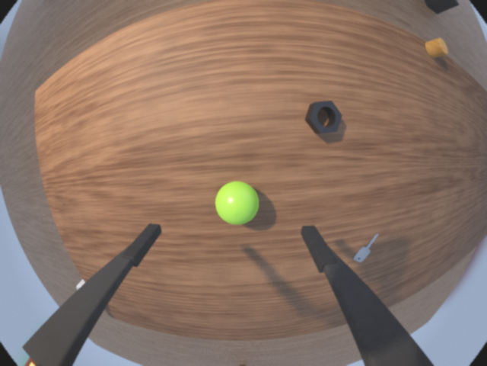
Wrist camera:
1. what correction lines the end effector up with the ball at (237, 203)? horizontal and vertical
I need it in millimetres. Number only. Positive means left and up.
(-3, 0)
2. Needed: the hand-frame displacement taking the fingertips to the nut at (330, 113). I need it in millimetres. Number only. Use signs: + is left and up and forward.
(-100, 85, 79)
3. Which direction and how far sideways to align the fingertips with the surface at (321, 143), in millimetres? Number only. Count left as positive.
-94
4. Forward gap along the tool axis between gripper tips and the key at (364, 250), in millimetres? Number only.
79
